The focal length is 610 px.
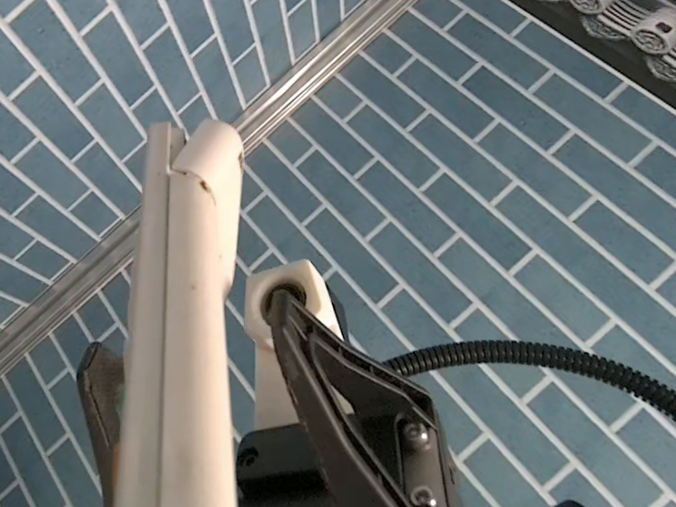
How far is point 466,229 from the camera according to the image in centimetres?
74.2

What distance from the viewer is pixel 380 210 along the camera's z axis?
2.474ft

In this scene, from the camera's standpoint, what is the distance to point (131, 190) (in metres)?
0.71

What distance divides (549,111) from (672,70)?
0.418ft

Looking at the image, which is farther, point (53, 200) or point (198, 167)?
point (53, 200)

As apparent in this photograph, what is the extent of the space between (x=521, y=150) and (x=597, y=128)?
78mm

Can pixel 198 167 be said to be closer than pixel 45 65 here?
Yes

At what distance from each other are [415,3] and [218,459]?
2.699 feet

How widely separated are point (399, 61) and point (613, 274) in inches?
12.63

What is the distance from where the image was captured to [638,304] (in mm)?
714

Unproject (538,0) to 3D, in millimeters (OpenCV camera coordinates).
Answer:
(229, -288, 817)

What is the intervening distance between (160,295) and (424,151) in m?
0.69

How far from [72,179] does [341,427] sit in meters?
0.54

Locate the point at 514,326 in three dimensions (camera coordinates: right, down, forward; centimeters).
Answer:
(16.9, 6.8, 71.3)

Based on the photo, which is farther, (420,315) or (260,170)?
(260,170)

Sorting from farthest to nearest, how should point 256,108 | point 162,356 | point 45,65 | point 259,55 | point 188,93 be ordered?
point 256,108 → point 259,55 → point 188,93 → point 45,65 → point 162,356

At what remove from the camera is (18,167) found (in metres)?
0.54

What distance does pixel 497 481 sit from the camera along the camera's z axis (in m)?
0.67

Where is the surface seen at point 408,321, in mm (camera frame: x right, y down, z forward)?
(66, 69, 718)

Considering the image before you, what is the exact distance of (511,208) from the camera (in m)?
0.75

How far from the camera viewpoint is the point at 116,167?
0.66 metres

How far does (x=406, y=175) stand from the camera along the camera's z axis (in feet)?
2.51

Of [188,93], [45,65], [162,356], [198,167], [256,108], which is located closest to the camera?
[162,356]
